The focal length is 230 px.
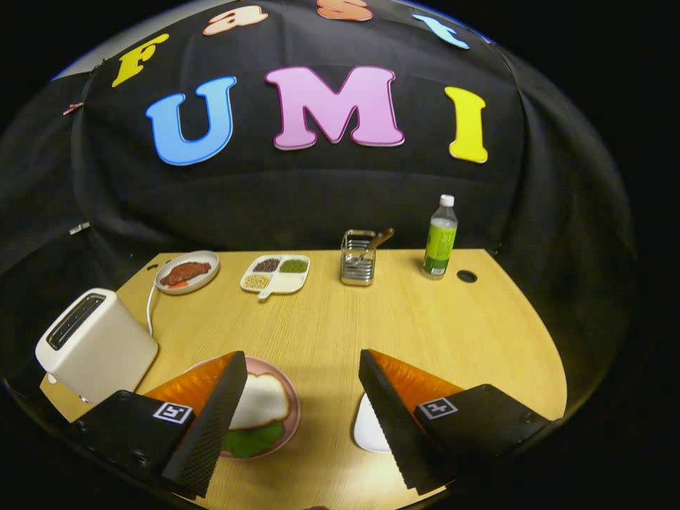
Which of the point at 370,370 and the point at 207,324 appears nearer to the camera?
the point at 370,370

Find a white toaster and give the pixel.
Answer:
[96,346]

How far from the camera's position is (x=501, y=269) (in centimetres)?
55.0

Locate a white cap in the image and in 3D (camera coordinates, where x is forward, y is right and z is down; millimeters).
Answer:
(447,200), at (432, 224, -127)

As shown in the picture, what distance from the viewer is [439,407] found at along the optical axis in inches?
2.60

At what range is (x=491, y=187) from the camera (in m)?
0.651

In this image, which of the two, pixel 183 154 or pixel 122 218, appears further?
pixel 122 218

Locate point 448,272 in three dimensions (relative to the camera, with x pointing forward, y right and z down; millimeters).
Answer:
(561, 287, 48)

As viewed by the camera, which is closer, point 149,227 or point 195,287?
point 195,287

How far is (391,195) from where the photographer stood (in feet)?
2.154

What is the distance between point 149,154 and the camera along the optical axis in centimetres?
51.2

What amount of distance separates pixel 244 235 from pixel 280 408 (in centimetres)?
61.1

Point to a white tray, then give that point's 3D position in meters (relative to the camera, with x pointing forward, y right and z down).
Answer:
(367, 429), at (0.215, 0.049, 0.255)

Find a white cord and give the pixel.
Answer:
(149, 319)

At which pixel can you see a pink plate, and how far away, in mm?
(293, 400), 248 mm

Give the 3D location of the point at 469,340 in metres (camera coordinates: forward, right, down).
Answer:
(0.356, 0.249, 0.174)

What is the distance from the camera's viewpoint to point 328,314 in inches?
17.24

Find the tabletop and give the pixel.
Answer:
(411, 319)

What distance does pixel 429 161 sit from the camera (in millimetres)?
603

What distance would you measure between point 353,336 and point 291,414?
19.1 cm

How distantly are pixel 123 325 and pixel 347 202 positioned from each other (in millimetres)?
639

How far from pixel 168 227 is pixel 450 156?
0.992 m

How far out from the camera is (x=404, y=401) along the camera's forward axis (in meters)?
0.082
